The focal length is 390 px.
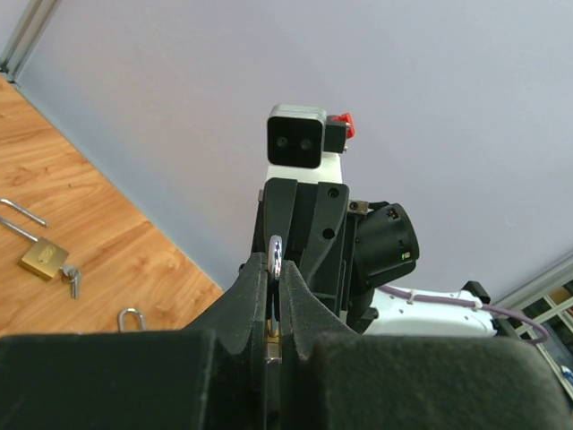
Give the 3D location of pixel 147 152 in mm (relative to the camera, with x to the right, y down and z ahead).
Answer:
(-290, -129, 796)

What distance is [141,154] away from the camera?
2.623ft

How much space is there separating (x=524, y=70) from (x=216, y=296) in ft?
2.176

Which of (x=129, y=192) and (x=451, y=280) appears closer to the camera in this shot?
(x=451, y=280)

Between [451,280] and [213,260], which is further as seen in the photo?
[213,260]

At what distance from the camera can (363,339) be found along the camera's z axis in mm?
34

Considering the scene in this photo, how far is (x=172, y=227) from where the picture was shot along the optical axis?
84.0 cm

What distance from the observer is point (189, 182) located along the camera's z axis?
2.622 feet

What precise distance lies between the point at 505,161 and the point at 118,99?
73.8 centimetres

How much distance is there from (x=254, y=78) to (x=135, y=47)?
0.242 m

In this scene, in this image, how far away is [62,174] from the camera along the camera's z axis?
2.172 feet

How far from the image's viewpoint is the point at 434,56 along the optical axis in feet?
2.119

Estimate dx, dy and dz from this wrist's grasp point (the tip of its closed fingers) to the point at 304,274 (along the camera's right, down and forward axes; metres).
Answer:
(0.016, 0.014, 0.073)

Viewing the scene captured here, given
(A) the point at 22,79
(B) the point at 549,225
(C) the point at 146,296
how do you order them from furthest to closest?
(A) the point at 22,79 → (B) the point at 549,225 → (C) the point at 146,296

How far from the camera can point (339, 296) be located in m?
0.258

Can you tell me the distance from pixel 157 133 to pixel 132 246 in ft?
0.810

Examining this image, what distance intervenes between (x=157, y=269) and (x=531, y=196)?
0.673 metres

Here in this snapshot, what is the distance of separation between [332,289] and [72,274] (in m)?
0.438

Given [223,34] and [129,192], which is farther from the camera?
[129,192]

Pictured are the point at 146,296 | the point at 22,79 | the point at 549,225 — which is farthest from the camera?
the point at 22,79

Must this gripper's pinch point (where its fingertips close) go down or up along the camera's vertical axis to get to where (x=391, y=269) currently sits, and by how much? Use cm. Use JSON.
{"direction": "down", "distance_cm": 2.8}

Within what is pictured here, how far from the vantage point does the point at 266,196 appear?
0.264 meters

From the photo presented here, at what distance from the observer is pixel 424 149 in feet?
2.276

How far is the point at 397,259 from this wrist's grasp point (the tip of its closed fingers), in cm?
21.6

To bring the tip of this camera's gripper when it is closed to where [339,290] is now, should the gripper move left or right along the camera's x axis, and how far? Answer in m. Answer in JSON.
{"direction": "right", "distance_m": 0.041}

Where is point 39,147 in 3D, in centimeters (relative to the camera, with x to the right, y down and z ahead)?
(-43.6, -11.9, 66.5)

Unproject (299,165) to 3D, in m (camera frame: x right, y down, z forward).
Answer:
(0.010, -0.038, 0.295)
